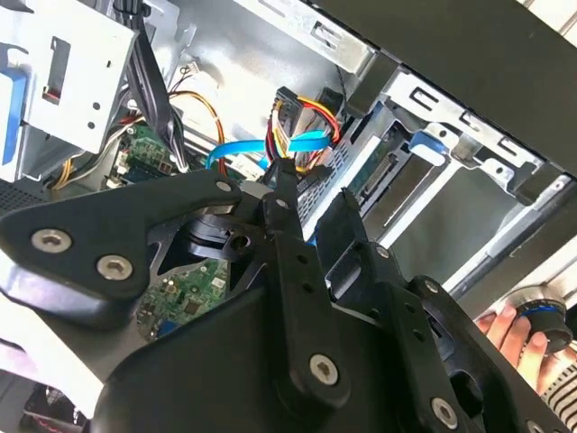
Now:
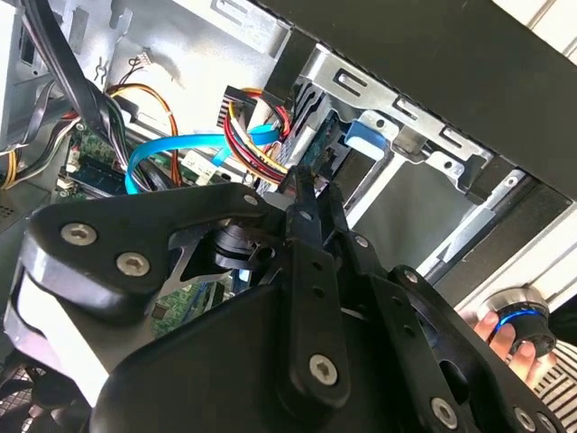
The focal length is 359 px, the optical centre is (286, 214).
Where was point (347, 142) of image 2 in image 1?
[412, 149]
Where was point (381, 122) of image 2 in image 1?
[444, 132]
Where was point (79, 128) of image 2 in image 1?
[130, 132]
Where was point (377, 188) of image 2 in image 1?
[433, 190]
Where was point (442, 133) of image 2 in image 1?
[500, 142]
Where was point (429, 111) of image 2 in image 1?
[491, 124]
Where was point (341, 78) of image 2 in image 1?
[416, 95]
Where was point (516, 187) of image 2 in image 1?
[562, 190]
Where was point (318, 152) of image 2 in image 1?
[378, 157]
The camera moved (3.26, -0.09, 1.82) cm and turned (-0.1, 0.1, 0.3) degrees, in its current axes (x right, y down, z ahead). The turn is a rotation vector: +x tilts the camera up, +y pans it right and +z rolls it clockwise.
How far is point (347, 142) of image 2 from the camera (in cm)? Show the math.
Same point in image 1: (412, 149)
Lens distortion: small
Corrected for the turn = (412, 149) rotated by (0.1, -0.1, -0.3) degrees = (411, 148)
Parallax in x = 411 - 347 = 64 px
Pixels from centre = 411 - 286 = 125 px
Depth = (focal length * move right - pixels from centre * move ahead) / parallax = (359 * 3.26 - 125 * 1.82) / 64 = (1170.34 - 227.5) / 64 = 942.84 / 64 = 14.7 cm
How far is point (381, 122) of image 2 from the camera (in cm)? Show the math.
Same point in image 1: (444, 132)
Lens distortion: small
Corrected for the turn = (444, 132) rotated by (0.1, -0.1, -0.3) degrees = (443, 131)
Parallax in x = 443 - 381 = 62 px
Pixels from centre = 443 - 286 = 157 px
Depth = (focal length * move right - pixels from centre * move ahead) / parallax = (359 * 3.26 - 157 * 1.82) / 62 = (1170.34 - 285.74) / 62 = 884.6 / 62 = 14.3 cm
